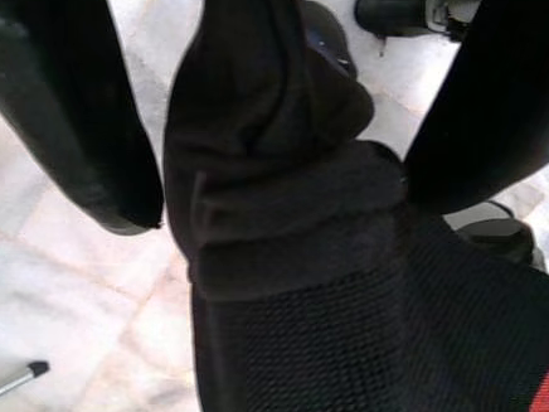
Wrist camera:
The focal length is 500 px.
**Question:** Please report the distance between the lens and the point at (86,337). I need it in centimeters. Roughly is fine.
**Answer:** 91 cm

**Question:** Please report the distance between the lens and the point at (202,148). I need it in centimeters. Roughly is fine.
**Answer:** 8 cm

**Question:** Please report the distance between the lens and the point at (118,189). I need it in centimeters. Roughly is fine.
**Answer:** 8 cm

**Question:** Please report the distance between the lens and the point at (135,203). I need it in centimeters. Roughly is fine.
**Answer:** 9 cm

